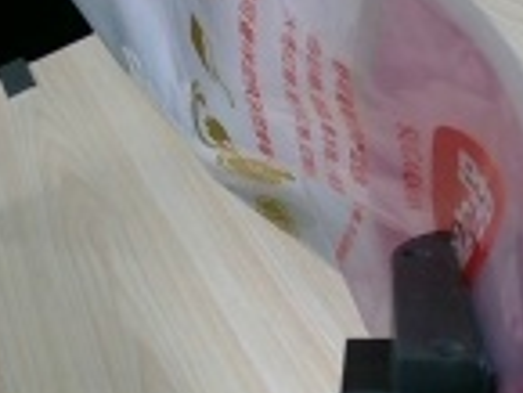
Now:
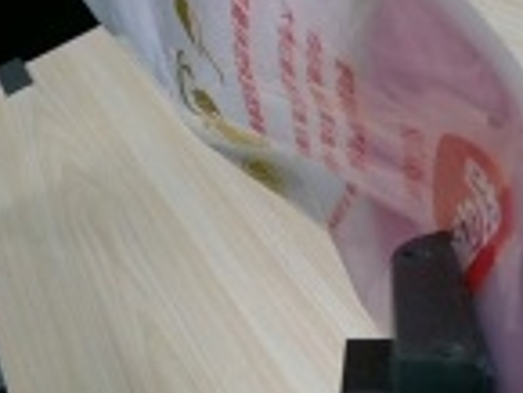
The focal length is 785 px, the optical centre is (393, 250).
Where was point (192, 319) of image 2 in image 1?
[190, 347]
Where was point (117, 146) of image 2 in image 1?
[118, 156]
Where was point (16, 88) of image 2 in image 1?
[18, 89]
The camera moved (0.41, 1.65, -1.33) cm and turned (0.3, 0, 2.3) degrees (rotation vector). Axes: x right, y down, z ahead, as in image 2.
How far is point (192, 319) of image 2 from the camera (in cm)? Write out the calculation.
In image 1: (190, 347)
Lens distortion: small
Without the rotation = (190, 347) rotated by (-0.3, 0, -2.3) degrees = (194, 359)
Shift in y = 359 - 319 = 40 px
Pixels from centre = 359 - 250 = 109 px
Depth = (focal length * move down - pixels from centre * move ahead) / shift = (785 * 1.65 - 109 * (-1.33)) / 40 = (1295.25 - (-144.97)) / 40 = 1440.22 / 40 = 36.0 cm
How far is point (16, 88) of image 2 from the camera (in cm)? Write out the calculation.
In image 1: (18, 89)
Lens distortion: small
Without the rotation = (18, 89) rotated by (-0.3, 0, -2.3) degrees = (12, 108)
Shift in y = 108 - 88 = 20 px
Pixels from centre = 108 - 250 = -142 px
Depth = (focal length * move down - pixels from centre * move ahead) / shift = (785 * 1.65 - (-142) * (-1.33)) / 20 = (1295.25 - 188.86) / 20 = 1106.39 / 20 = 55.3 cm
